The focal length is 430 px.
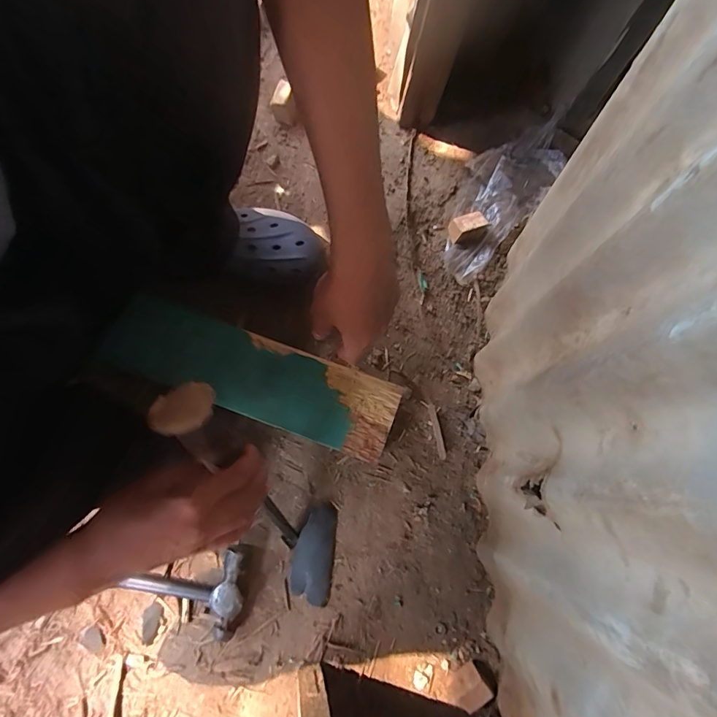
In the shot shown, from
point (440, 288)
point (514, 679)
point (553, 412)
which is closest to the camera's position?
point (553, 412)

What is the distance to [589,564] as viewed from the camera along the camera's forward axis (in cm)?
29.3

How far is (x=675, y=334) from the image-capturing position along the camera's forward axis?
0.199 meters

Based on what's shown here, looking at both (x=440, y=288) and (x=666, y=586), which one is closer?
(x=666, y=586)

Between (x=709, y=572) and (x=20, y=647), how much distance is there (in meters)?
0.674

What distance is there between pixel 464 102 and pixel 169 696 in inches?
33.81

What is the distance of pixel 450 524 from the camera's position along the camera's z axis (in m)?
0.520

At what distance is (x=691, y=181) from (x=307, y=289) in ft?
1.258

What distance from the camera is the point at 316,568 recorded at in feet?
1.666

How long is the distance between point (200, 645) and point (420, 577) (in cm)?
26.6

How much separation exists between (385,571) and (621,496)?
1.115 feet

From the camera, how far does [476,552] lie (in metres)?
0.512

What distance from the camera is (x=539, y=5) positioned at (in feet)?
1.555

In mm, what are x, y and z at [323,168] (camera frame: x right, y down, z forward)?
(-23, -128, 289)

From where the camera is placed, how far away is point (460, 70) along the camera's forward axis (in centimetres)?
58.8

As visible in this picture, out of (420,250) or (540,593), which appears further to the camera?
(420,250)

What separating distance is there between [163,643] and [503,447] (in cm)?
44.9

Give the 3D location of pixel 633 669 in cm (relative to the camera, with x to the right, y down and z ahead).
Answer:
(14.8, 16.7, 23.2)

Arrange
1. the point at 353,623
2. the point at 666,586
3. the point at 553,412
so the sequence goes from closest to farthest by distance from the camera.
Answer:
the point at 666,586 < the point at 553,412 < the point at 353,623

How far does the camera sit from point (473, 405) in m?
0.563

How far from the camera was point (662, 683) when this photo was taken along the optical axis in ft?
0.686

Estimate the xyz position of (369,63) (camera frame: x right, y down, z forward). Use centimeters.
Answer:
(0.7, -18.5, 26.9)

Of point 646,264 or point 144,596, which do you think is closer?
point 646,264
